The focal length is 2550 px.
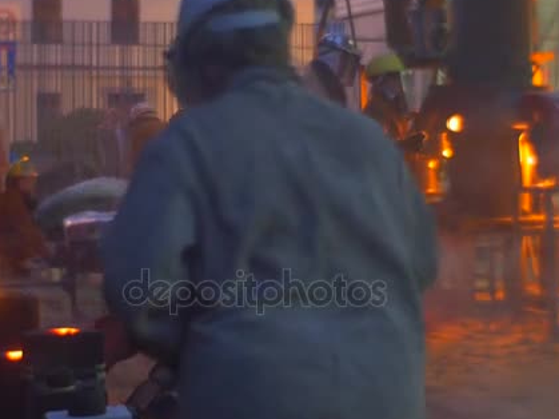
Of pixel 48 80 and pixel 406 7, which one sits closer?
pixel 406 7

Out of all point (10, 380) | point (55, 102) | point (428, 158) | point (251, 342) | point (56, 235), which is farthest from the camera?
point (55, 102)

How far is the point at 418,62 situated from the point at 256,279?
15981mm

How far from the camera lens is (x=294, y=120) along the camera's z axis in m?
5.03

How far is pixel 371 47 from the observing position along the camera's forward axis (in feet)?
172

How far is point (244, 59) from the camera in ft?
16.9

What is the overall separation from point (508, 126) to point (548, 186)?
1228mm

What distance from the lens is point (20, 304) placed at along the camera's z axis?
11032mm

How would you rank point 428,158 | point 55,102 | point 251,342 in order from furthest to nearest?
1. point 55,102
2. point 428,158
3. point 251,342

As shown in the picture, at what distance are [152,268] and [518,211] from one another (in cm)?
1343

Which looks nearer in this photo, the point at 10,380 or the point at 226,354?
the point at 226,354

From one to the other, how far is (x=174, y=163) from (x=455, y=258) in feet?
51.6

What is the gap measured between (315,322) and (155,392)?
16.4 ft

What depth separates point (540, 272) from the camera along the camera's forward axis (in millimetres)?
17790

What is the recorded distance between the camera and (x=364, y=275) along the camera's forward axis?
4982 millimetres

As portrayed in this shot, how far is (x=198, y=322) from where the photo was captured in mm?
4879

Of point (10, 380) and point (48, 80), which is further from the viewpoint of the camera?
point (48, 80)

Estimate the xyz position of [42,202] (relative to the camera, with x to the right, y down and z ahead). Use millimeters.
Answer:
(-2898, -90, 31126)

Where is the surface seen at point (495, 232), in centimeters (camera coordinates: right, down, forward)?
(156, 17, 1843)

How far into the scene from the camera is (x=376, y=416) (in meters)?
4.89

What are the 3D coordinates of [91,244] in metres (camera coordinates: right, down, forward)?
(-1.28, 0.24, 17.39)

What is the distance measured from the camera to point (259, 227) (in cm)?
480

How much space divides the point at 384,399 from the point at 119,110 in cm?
2358
